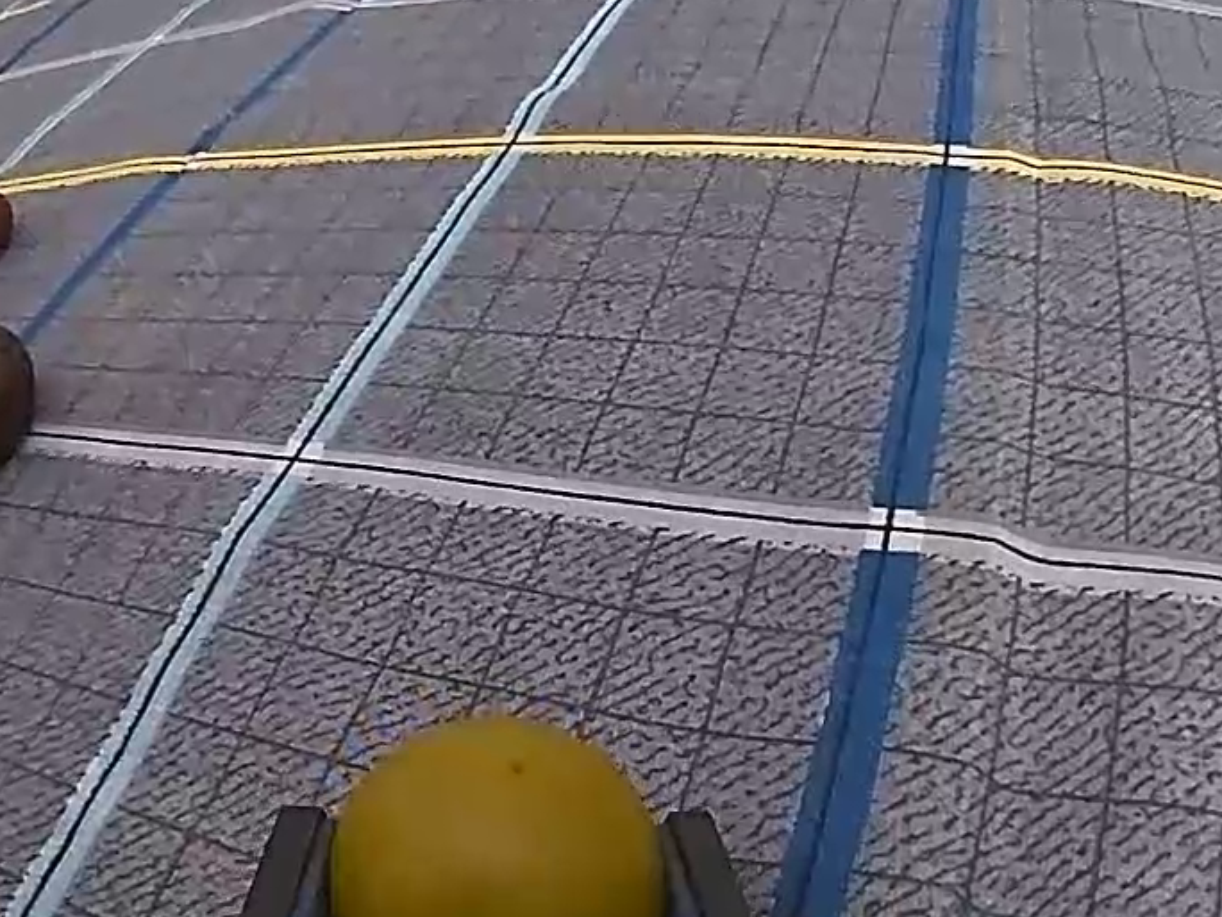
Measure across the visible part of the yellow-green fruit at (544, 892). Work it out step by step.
Real size ≈ 3.1 cm
Endpoints: (331, 892), (661, 892)
Size in pixels = 661 - 331 = 330 px
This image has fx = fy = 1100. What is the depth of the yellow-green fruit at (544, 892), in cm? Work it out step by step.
Depth = focal length * real size / size in pixels = 1100 * 3.1 / 330 = 10.3 cm
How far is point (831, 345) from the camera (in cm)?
18.4
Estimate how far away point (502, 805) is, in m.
0.098
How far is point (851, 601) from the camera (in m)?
0.149
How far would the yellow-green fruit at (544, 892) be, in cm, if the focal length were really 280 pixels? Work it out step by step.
Depth = focal length * real size / size in pixels = 280 * 3.1 / 330 = 2.6 cm
